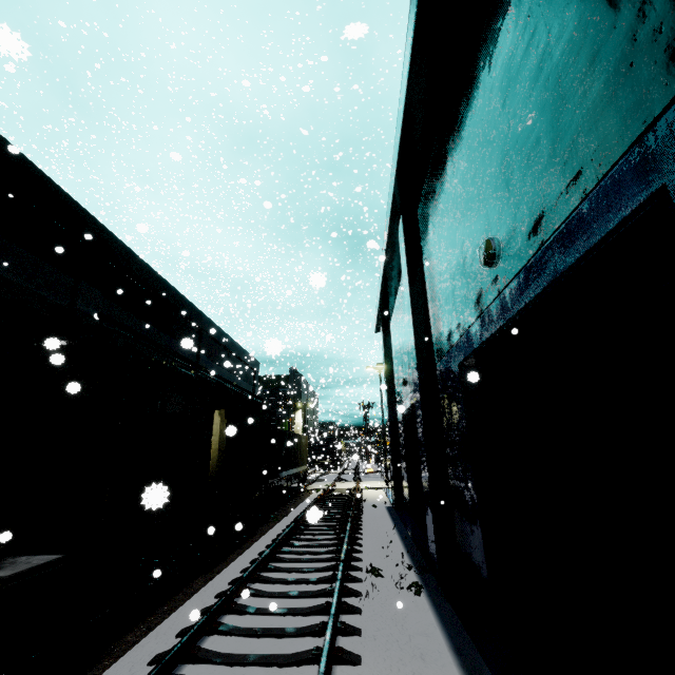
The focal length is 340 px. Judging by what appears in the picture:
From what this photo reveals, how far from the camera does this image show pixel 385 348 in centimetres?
1970

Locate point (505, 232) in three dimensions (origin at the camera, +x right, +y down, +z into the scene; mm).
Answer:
(2334, -1456, 4684)

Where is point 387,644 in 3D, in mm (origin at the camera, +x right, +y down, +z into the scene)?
(771, 4729, 5191)

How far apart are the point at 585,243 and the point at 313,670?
611cm

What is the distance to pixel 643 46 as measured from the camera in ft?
7.92

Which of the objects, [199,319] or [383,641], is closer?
[383,641]

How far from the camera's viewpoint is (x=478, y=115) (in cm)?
547

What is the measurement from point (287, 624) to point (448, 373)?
5747 mm

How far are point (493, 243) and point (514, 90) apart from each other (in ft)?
6.14

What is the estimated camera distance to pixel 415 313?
9.62m

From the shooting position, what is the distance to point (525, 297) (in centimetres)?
422

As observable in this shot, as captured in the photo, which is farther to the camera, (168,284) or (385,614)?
(168,284)

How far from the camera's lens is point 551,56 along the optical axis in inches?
138

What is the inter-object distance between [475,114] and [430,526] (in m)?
8.73

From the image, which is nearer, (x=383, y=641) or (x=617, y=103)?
(x=617, y=103)

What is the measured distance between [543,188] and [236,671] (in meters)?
7.26

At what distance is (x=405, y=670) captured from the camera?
4.63 m

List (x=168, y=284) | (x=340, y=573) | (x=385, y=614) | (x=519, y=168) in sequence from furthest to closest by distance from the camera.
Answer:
(x=168, y=284) → (x=340, y=573) → (x=385, y=614) → (x=519, y=168)

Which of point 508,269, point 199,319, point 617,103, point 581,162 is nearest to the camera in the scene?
point 617,103

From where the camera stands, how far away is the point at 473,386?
22.6 ft

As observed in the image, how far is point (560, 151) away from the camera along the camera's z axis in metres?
3.41

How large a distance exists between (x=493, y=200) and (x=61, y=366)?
7.59m

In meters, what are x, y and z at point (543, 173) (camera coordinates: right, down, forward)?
(2.27, -1.81, 3.71)
